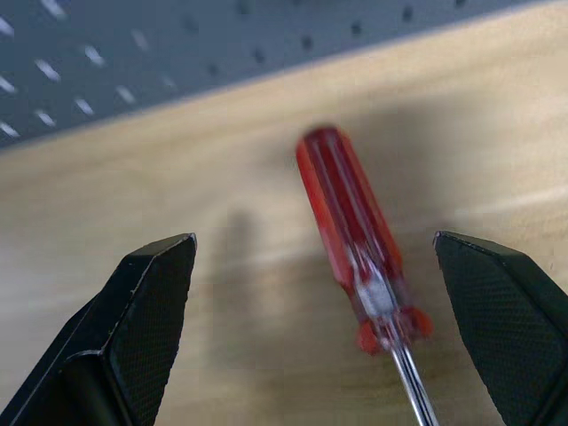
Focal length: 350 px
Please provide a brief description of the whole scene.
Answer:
A screwdriver with a translucent red handle and a metal shaft lies on a pale wooden surface. Two black gripper fingers enter from the lower left and right edges of the view. A dark grey perforated object extends across the top, and the background is somewhat blurred.
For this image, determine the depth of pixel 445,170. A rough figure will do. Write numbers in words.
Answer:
fourteen centimetres
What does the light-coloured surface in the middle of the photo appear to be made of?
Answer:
The surface appears to be made of wood.
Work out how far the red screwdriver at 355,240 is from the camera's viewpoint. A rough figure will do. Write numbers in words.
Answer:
twelve centimetres
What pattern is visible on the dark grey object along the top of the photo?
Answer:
Rows of small holes
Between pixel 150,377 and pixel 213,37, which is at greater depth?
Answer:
pixel 213,37
